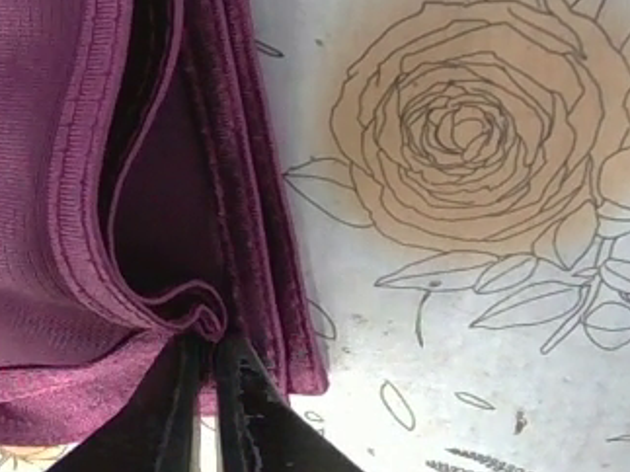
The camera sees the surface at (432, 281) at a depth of 14 cm.
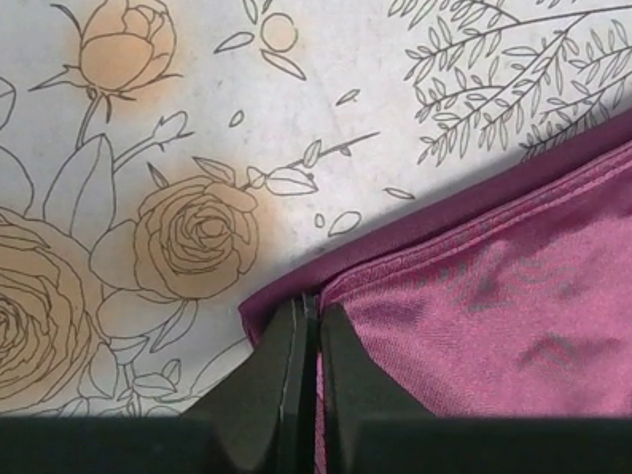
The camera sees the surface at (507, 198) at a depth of 17 cm.
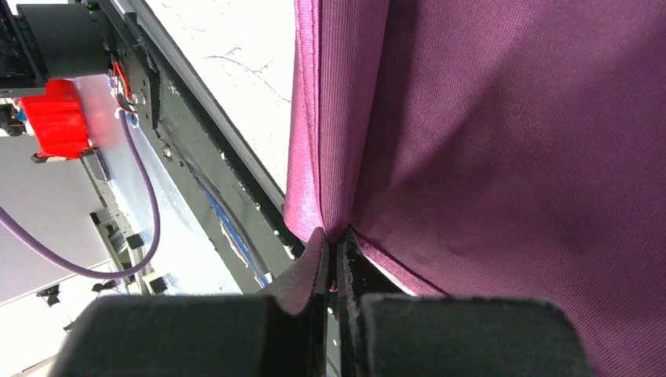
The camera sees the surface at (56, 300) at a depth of 234 cm.
